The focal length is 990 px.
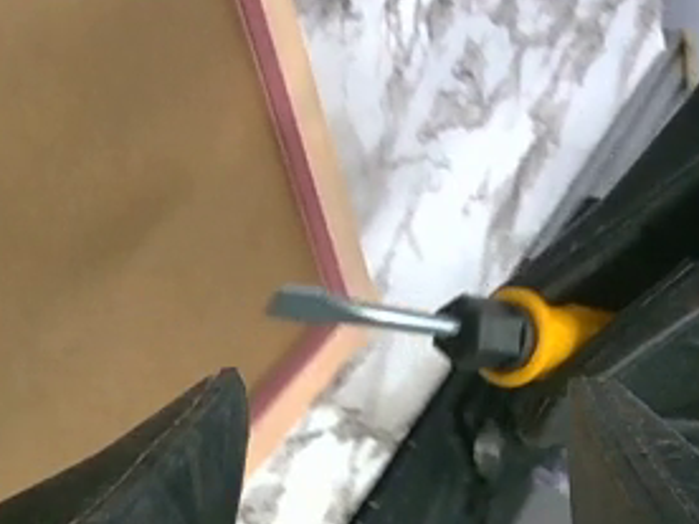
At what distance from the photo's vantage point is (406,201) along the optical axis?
0.431 m

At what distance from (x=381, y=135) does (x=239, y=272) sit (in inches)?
4.32

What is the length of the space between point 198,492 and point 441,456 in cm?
37.2

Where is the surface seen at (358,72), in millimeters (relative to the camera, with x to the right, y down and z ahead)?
(4, -74, 391)

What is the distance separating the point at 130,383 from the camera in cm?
29.3

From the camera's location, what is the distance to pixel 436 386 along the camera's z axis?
0.472 meters

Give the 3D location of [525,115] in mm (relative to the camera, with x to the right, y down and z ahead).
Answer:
(94, -78, 521)

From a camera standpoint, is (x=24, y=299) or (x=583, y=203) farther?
(x=583, y=203)

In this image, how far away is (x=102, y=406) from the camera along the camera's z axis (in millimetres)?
286

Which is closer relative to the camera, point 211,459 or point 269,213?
point 211,459

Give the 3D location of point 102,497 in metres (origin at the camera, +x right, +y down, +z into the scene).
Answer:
(-0.024, 0.023, 0.099)

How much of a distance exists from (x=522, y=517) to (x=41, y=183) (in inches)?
15.65

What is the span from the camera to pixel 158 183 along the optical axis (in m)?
0.294

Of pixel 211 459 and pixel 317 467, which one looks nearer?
pixel 211 459

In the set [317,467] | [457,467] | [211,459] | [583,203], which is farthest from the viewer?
[583,203]

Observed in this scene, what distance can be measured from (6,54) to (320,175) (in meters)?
0.121

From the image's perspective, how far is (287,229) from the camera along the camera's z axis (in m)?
0.345

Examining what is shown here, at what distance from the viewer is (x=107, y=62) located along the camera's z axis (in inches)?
10.75

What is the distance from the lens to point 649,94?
0.686 metres

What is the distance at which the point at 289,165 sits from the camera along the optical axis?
34.1cm

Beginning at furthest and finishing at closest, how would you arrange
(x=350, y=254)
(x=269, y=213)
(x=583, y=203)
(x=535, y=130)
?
(x=583, y=203), (x=535, y=130), (x=350, y=254), (x=269, y=213)

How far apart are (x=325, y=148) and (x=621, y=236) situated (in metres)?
0.152

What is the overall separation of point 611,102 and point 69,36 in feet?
1.450
